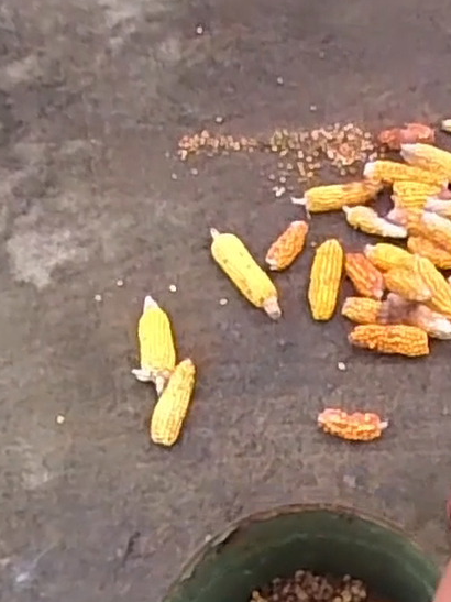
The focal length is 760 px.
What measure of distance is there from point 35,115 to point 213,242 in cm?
44.5

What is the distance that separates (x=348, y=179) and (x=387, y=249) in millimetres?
183

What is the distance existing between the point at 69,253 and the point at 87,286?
73 millimetres

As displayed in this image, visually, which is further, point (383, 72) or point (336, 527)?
point (383, 72)

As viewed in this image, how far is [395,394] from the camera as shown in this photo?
110.7cm

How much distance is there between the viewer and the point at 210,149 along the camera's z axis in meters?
1.372

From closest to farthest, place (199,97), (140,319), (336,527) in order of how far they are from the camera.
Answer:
(336,527) < (140,319) < (199,97)

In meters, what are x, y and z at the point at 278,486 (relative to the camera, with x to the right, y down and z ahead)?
(0.077, 0.254, 1.054)

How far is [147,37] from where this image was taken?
1494 millimetres

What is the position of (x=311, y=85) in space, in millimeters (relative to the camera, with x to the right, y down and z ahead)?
(168, -413, 1428)

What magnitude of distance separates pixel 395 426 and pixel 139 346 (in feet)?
1.309

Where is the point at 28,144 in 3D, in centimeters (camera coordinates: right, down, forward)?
(-34.0, -27.8, 140.1)

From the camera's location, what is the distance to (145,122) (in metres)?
1.405

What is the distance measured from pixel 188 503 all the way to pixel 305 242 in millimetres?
455

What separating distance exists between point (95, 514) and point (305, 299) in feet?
1.425

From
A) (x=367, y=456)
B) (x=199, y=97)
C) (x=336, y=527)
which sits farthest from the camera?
(x=199, y=97)

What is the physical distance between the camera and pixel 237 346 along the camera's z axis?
1.177m

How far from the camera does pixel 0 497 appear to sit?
3.600 feet

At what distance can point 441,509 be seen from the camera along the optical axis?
1.013m

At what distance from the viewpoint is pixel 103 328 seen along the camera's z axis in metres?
1.220

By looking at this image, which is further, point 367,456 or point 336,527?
point 367,456

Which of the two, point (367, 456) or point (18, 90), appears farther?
point (18, 90)

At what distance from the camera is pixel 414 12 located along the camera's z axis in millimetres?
1462
